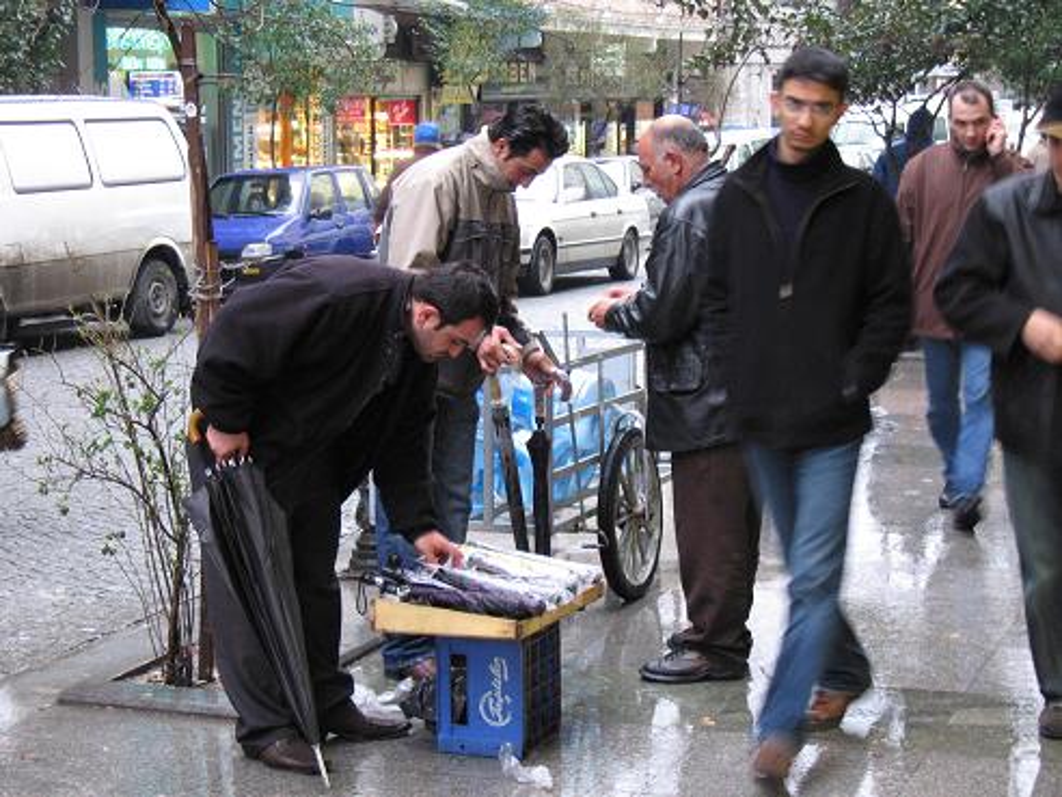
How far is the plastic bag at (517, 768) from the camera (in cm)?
509.4
